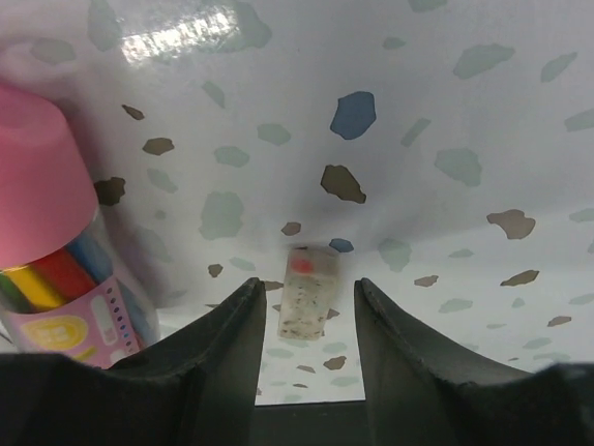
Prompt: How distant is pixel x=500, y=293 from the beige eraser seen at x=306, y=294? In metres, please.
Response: ~0.085 m

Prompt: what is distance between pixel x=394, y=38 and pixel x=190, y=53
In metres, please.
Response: ~0.051 m

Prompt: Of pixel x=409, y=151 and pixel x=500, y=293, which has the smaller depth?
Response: pixel x=409, y=151

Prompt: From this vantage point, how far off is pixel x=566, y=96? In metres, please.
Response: ~0.105 m

